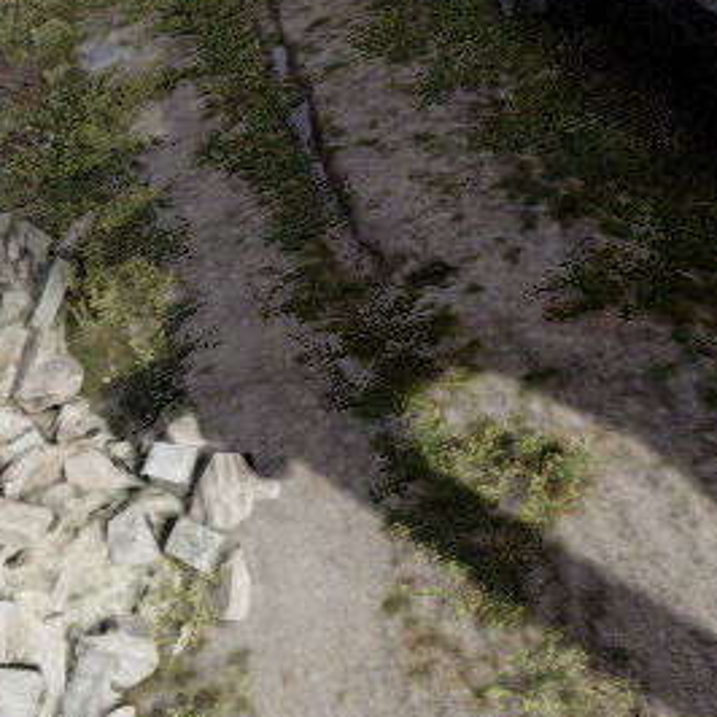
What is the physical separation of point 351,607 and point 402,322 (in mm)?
2158

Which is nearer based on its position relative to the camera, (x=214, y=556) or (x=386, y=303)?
(x=214, y=556)

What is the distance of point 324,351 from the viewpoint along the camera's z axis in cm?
600

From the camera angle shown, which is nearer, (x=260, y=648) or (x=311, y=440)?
(x=260, y=648)

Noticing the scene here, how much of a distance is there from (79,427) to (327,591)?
227 cm

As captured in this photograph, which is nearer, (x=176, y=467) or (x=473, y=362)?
(x=176, y=467)

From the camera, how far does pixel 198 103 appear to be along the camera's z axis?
8538mm

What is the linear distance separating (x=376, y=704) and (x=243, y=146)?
5.11 m

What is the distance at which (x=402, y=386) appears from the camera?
18.7ft

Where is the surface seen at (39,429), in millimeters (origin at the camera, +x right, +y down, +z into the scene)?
(-2211, 496, 5666)

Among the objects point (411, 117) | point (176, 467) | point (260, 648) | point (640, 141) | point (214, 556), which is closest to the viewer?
point (260, 648)

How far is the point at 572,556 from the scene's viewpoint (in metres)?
4.75

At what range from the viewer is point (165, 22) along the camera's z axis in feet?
31.4

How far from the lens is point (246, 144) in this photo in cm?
792

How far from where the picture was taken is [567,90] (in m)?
7.77

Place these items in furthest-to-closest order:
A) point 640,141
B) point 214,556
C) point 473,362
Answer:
point 640,141
point 473,362
point 214,556

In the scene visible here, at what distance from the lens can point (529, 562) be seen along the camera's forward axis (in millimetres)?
4708

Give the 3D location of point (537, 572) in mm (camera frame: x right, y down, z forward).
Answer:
(879, 1104, 4721)

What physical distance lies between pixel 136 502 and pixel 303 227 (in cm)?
275

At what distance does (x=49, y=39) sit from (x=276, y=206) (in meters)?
5.46

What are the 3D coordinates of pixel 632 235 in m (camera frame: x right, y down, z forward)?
(1.78, -0.83, 6.27)

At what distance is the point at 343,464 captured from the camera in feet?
17.5

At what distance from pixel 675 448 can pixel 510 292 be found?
5.04 ft
